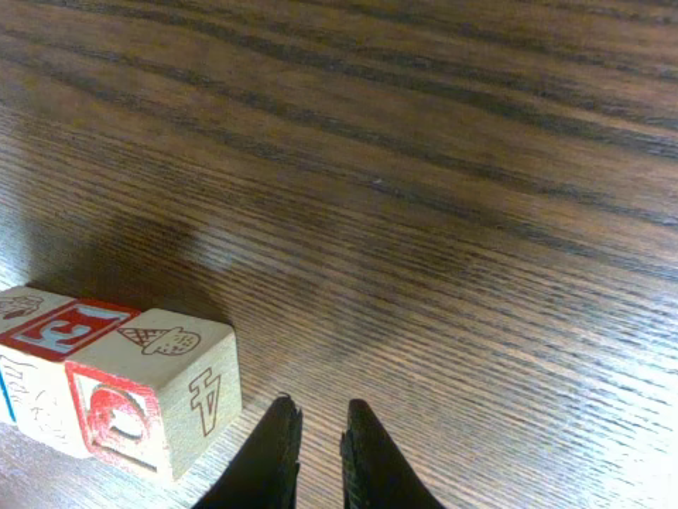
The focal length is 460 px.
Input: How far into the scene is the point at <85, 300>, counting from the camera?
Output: Depth: 14.2 cm.
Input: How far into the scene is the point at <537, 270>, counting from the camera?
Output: Depth: 8.9 cm.
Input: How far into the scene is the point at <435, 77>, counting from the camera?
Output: Depth: 8.5 cm.
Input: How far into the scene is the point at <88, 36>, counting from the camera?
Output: Depth: 11.2 cm.
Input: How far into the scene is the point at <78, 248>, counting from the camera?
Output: Depth: 14.0 cm.
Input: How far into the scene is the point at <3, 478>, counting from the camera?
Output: Depth: 21.8 cm.
